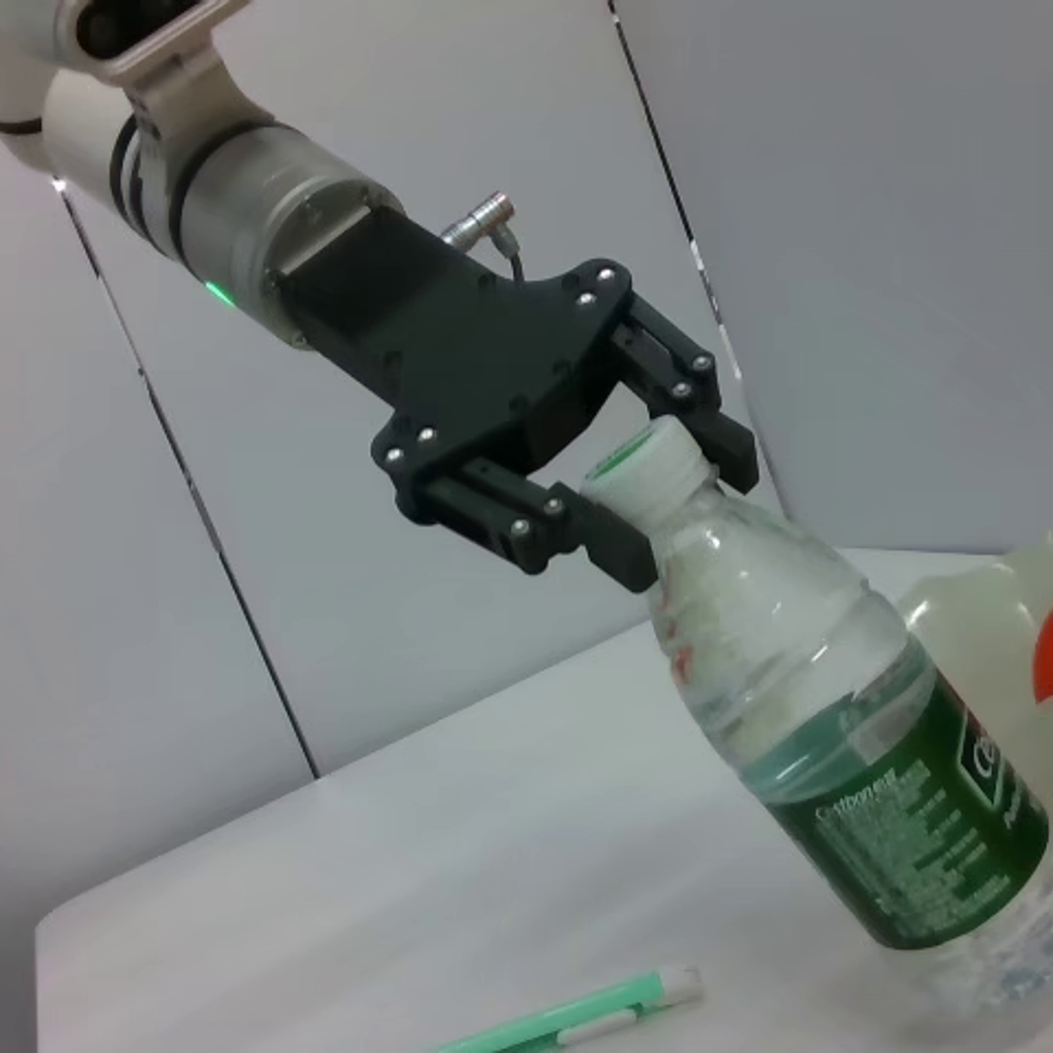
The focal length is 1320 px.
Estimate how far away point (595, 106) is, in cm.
96.0
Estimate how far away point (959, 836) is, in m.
0.340
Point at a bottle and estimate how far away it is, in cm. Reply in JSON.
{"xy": [801, 670], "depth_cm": 33.3}
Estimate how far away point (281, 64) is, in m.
0.880
